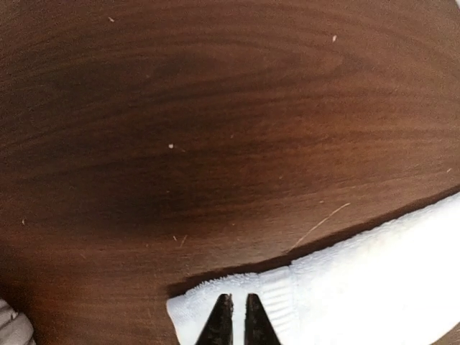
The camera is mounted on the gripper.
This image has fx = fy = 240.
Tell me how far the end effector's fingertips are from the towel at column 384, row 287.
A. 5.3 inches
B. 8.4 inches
A.
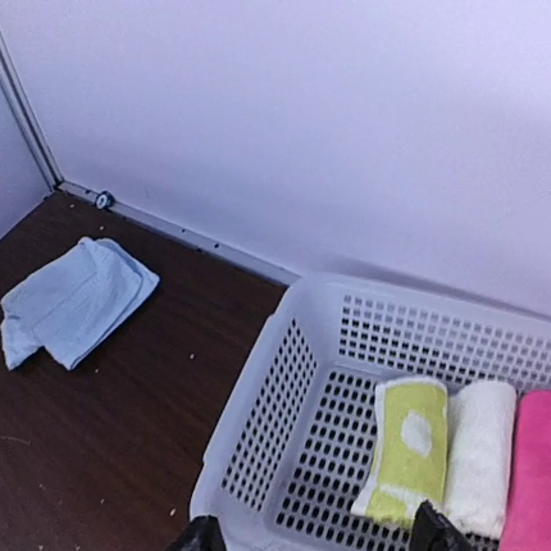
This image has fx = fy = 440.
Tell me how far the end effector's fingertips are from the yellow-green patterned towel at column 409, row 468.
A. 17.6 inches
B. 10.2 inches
B.
